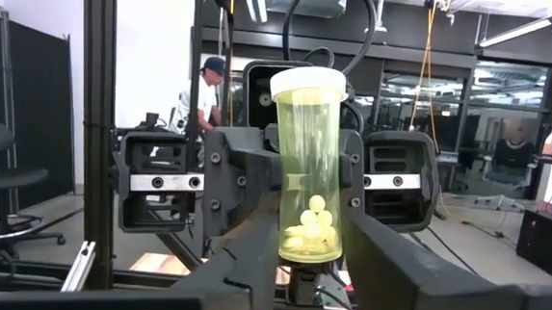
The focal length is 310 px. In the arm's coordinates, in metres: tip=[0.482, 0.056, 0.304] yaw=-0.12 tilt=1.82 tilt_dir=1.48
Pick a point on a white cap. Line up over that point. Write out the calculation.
White cap: pixel (313, 76)
Going straight down, the gripper lands at: (316, 224)
Error right in the picture: about -0.008 m
Error up in the picture: about -0.003 m
Picture right, in the arm's axes = (cos(yaw), sin(yaw)) = (cos(-0.12), sin(-0.12)) = (0.993, -0.120)
Picture up, in the arm's axes = (-sin(yaw), cos(yaw)) = (0.120, 0.993)
Move = error right * picture right + error up * picture up = -0.008 * (0.993, -0.120) + (-0.003) * (0.120, 0.993) = (-0.008, -0.002) m
New position = tip + move = (0.482, 0.056) + (-0.008, -0.002) = (0.474, 0.054) m
Length of the move = sqrt((-0.008)^2 + (-0.002)^2) = 0.008 m
Already lined up (within 0.02 m)? 0.008 < 0.02, so yes
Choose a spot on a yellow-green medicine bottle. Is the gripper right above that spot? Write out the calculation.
Yellow-green medicine bottle: pixel (309, 95)
Going straight down, the gripper lands at: (316, 224)
Error right in the picture: about -0.009 m
Error up in the picture: about -0.003 m
Picture right, in the arm's axes = (cos(yaw), sin(yaw)) = (cos(-0.12), sin(-0.12)) = (0.993, -0.120)
Picture up, in the arm's axes = (-sin(yaw), cos(yaw)) = (0.120, 0.993)
Move = error right * picture right + error up * picture up = -0.009 * (0.993, -0.120) + (-0.003) * (0.120, 0.993) = (-0.009, -0.002) m
New position = tip + move = (0.482, 0.056) + (-0.009, -0.002) = (0.473, 0.054) m
Length of the move = sqrt((-0.009)^2 + (-0.002)^2) = 0.009 m
Lined up (within 0.02 m)? 0.009 < 0.02, so yes
